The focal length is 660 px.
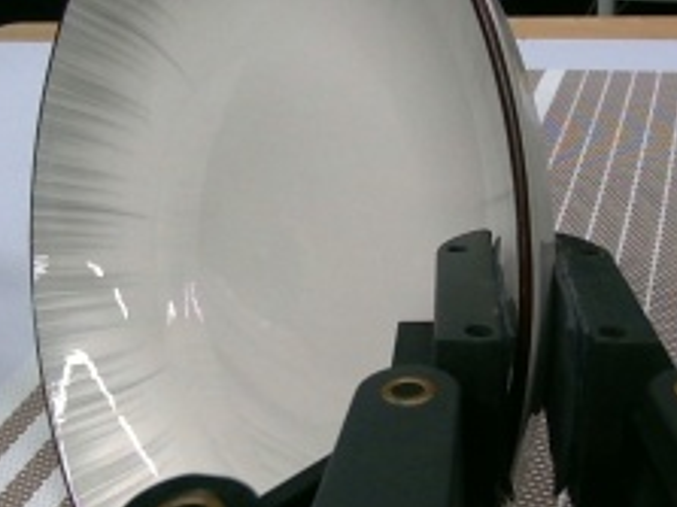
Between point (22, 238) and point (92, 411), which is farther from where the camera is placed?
point (22, 238)

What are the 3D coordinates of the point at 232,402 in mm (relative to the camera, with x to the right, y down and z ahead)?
(-28, 41, 189)

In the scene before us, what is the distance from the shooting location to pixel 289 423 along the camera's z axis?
0.174 m

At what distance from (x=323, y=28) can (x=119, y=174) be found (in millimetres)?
85

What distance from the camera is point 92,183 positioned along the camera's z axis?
219mm

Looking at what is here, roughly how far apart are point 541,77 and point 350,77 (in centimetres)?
21.9

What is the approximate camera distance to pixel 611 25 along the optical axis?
1.413ft

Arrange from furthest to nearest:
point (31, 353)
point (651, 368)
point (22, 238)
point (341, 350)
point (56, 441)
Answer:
point (22, 238), point (31, 353), point (56, 441), point (341, 350), point (651, 368)

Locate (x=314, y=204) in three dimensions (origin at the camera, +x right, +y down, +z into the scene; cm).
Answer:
(-0.5, -1.3, 17.5)

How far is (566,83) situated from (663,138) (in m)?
0.074

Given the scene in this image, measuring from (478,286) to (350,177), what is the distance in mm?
83

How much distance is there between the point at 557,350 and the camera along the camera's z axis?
0.085 m

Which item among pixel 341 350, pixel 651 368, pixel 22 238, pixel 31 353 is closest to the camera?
pixel 651 368

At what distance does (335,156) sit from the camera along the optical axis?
0.170 metres

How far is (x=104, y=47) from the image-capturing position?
20.7 cm

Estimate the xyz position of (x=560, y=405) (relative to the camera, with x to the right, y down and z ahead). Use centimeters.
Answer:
(2.8, 2.0, 8.1)

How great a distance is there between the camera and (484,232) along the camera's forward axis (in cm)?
11.5

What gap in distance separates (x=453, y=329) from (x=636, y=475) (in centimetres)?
2.7

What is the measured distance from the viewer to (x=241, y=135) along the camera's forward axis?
19.4cm

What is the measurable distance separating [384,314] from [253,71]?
0.260ft

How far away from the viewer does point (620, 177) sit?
261 millimetres

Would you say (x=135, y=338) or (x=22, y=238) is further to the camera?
(x=22, y=238)

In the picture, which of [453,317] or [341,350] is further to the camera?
[341,350]
